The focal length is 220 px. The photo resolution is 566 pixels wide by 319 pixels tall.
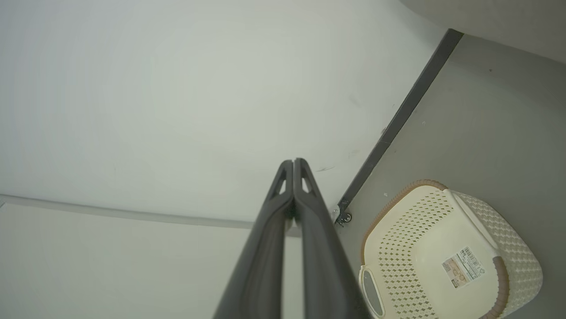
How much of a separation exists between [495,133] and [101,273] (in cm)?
102.6

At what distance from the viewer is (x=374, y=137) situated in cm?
66.1

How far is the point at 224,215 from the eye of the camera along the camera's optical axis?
841 mm

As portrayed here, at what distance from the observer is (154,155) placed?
2.058ft

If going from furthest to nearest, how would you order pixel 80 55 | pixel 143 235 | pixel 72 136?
1. pixel 143 235
2. pixel 72 136
3. pixel 80 55

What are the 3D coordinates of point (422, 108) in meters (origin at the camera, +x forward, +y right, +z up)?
(0.585, 0.372, 0.130)

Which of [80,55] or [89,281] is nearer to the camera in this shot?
[80,55]

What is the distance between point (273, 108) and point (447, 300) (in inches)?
22.35

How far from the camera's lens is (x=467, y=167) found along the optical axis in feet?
1.469

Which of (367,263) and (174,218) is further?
(174,218)

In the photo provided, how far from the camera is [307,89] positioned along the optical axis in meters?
0.539

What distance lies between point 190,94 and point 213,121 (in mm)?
86

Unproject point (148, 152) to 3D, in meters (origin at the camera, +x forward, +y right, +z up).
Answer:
(0.619, -0.385, 0.013)

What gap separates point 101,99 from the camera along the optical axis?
0.504 m

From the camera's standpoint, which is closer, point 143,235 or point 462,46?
point 462,46

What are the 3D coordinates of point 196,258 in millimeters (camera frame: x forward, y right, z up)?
(714, -288, -336)

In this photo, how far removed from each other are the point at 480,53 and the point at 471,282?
0.468 m

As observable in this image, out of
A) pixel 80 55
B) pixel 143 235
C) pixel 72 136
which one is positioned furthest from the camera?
pixel 143 235

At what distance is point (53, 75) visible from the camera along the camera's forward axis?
45.4cm

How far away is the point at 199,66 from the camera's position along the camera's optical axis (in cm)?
48.0

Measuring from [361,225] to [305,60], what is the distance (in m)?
0.558

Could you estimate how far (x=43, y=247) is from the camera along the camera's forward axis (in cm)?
59.4

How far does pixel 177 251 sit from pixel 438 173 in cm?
79.2
